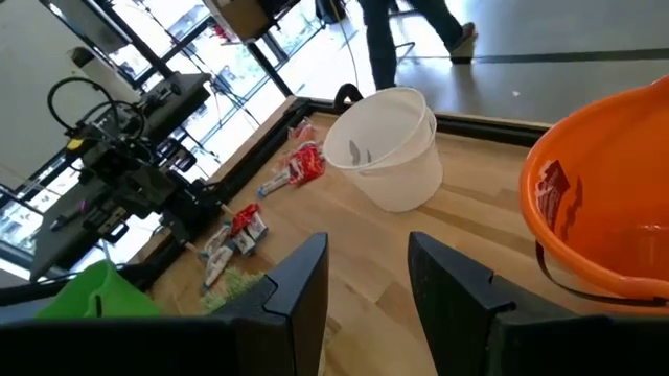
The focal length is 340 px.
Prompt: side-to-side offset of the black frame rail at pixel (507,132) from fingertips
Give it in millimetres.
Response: Estimate: 210 mm to the right.

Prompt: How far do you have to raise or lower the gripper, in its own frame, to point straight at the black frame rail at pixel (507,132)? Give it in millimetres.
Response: For the arm to point straight at the black frame rail at pixel (507,132), its up/down shift in the end effector's frame is 32 mm down.

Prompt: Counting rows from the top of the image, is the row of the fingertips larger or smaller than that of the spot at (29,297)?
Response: The row number is smaller for the fingertips.

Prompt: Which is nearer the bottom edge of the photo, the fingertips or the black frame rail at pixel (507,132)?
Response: The fingertips are closer to the bottom edge than the black frame rail at pixel (507,132).

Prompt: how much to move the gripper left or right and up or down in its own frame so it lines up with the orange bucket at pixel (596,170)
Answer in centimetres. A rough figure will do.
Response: To line the gripper up with the orange bucket at pixel (596,170) in its own frame, it should move 21 cm to the right and 3 cm down.

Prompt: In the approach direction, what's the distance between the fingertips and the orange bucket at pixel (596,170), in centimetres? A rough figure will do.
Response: Close to 18 cm.

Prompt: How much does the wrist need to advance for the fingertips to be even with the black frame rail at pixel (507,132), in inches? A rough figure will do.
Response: The black frame rail at pixel (507,132) is 14 in ahead.

